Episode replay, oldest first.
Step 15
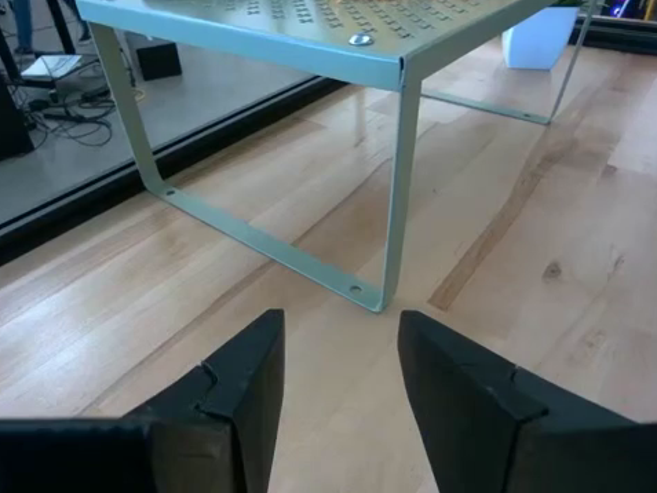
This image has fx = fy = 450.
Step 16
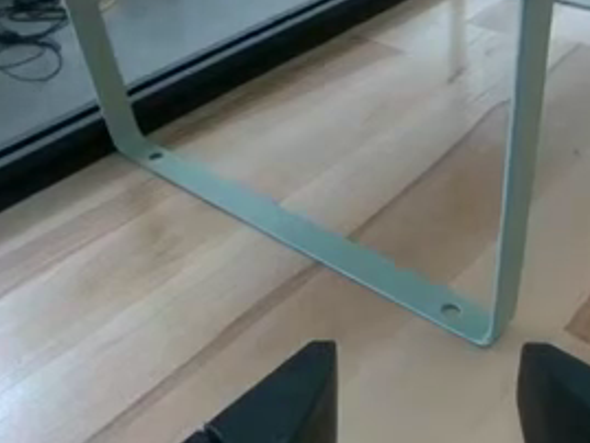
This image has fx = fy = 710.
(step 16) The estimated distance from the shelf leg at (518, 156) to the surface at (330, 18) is 28.1 cm.
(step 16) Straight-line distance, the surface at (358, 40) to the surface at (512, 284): 25.5 cm.
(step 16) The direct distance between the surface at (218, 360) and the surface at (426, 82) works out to 21.6 cm.
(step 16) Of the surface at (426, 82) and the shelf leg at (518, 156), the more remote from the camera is the surface at (426, 82).
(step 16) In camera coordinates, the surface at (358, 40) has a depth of 44.1 cm.
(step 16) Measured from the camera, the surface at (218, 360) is 24.3 cm away.
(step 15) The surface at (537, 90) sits 49.0 cm from the camera.
